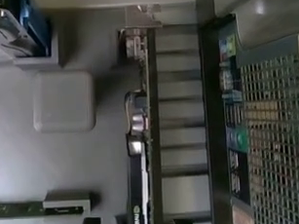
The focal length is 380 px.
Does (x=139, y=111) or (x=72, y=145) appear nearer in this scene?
(x=139, y=111)

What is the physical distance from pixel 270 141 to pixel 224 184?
0.286 ft

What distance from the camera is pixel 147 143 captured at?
9.55 inches

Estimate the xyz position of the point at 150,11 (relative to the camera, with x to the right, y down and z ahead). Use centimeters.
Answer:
(0.0, -5.2, 19.7)

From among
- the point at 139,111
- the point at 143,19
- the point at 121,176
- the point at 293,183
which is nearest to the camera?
the point at 143,19

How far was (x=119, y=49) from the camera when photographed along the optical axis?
282 mm

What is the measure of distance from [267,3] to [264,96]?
0.057 metres

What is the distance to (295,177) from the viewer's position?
0.217 meters

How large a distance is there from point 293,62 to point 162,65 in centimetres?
13.7

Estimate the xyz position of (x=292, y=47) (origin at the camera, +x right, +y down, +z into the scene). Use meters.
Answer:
(0.073, -0.034, 0.204)

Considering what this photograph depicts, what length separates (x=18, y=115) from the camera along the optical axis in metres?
0.303

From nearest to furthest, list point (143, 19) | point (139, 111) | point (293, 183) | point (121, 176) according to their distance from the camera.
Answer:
point (143, 19), point (293, 183), point (139, 111), point (121, 176)

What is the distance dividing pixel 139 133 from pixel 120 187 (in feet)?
0.290

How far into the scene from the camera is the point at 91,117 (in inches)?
6.86

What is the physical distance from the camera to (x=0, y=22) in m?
0.174

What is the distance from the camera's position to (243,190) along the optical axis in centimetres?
29.3

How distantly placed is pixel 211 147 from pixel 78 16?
0.505 ft

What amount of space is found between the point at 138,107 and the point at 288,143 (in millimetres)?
89

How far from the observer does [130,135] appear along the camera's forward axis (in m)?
0.250

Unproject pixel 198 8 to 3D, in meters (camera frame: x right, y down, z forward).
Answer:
(0.040, -0.085, 0.315)

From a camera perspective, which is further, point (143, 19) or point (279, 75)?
point (279, 75)

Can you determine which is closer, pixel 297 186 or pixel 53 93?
pixel 53 93

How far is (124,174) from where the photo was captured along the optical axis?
12.49 inches
